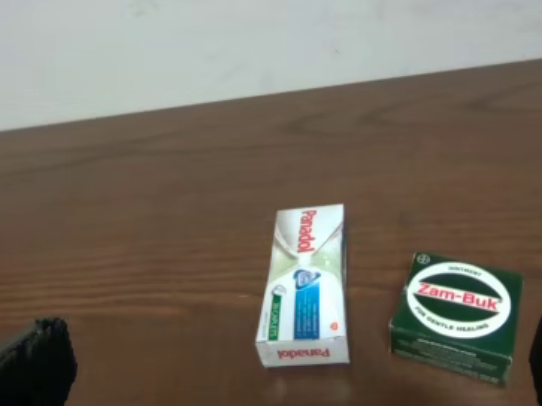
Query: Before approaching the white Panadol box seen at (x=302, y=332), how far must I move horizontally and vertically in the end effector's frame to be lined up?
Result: 0.008 m right and 0.127 m down
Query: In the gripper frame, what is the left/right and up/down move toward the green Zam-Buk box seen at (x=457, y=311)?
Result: 0.093 m right and 0.114 m down
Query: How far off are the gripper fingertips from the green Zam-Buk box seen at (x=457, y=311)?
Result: 0.198 m
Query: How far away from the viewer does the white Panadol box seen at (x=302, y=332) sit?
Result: 0.268 m
